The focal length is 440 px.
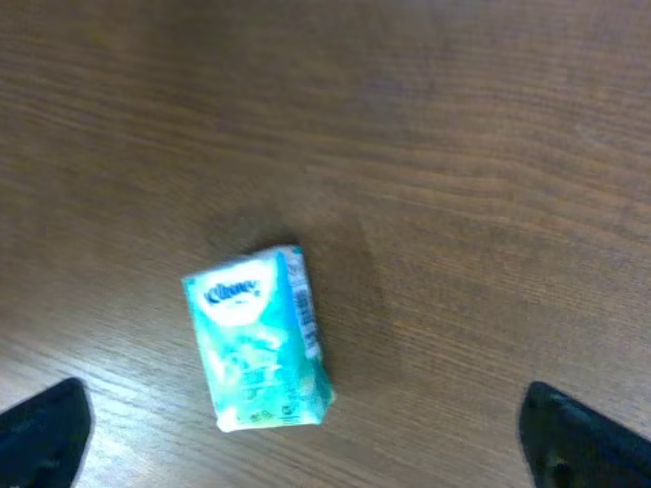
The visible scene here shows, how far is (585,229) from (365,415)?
0.122 metres

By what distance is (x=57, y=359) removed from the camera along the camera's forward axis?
271 millimetres

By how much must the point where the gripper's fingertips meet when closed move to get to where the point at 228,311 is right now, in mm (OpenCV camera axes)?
(-37, -5, 96)

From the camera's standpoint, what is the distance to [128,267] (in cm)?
24.8

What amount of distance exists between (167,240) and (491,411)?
0.180 meters

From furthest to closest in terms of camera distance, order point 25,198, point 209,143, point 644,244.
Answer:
point 25,198, point 209,143, point 644,244

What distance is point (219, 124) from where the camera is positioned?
0.738 ft

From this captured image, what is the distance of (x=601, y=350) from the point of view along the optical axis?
0.174m

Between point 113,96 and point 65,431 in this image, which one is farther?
point 113,96

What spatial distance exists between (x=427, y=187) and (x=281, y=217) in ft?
0.232

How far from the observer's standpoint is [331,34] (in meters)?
0.203

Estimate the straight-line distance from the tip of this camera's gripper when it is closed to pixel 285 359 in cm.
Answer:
9.0

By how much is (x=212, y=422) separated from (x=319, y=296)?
95 millimetres

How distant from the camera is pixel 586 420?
77 millimetres

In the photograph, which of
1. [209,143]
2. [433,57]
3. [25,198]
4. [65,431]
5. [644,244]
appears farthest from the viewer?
[25,198]

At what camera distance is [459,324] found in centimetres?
19.1

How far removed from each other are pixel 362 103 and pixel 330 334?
10.8cm

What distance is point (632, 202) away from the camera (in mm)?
169

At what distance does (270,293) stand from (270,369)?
0.032 m

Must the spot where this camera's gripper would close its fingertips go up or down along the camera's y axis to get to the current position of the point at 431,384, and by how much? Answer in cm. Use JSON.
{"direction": "down", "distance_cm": 2.7}

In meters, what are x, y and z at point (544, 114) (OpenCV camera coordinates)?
(0.086, -0.051, 0.177)

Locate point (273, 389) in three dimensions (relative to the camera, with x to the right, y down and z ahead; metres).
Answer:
(-0.022, 0.062, 0.185)

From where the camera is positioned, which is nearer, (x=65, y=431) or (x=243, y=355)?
(x=65, y=431)

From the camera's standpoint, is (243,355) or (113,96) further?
(113,96)

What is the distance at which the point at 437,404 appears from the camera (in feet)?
0.640

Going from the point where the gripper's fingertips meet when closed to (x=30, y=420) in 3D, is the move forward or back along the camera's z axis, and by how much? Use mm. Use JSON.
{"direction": "back", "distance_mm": 22}

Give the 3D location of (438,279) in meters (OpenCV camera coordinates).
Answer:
(0.049, 0.016, 0.193)
